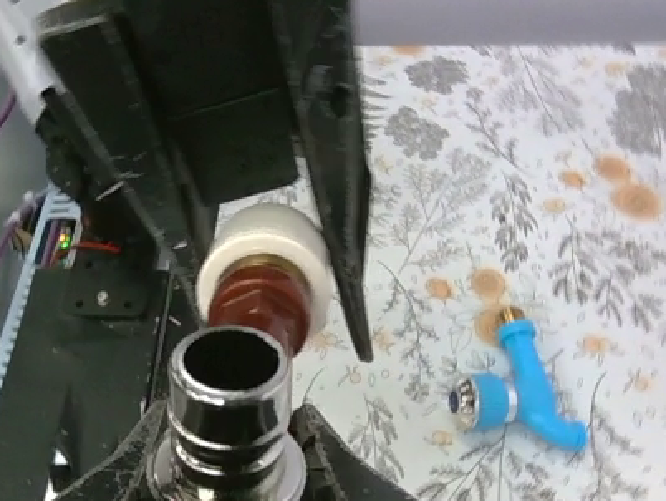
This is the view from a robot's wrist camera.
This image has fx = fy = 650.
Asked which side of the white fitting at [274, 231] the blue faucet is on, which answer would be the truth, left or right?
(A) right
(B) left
(A) right
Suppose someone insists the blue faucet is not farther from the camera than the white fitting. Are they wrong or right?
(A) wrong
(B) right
(A) wrong
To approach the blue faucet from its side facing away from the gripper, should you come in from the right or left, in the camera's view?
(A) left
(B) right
(B) right
